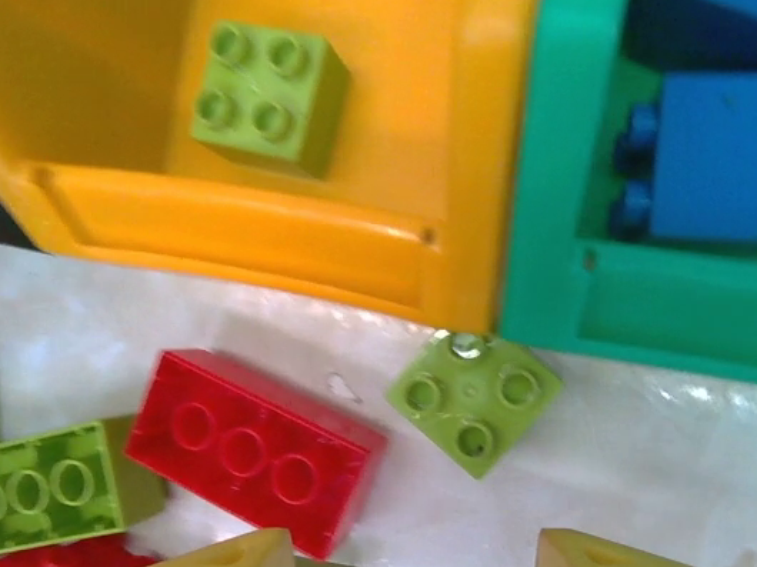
If I flick the red lego near (254,452) sideways toward whichever left-or-right border of the image is farthest, does it go right or left?
Answer:
right
If the picture were mirrored top-to-bottom, would the lime lego near (269,97) then sit nearer the bottom edge than the red lego near (254,452)?
Answer:
yes
